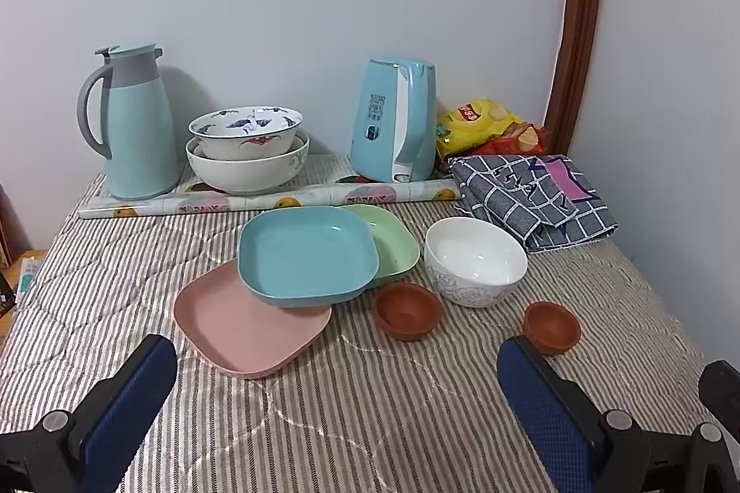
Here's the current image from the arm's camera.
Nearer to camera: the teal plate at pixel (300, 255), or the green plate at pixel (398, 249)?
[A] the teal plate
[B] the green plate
A
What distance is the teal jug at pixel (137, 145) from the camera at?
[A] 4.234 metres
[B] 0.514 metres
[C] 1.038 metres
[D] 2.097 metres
B
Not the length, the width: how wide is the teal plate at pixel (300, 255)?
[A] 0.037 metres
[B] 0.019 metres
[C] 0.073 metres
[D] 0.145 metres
D
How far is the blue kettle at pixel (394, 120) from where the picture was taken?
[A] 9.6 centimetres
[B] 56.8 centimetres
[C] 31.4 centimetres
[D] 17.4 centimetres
B
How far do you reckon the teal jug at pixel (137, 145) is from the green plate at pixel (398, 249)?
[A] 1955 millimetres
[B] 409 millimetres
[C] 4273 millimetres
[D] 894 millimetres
B
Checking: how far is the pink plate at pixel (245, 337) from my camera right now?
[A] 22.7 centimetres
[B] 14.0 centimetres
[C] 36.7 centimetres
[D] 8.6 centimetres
C
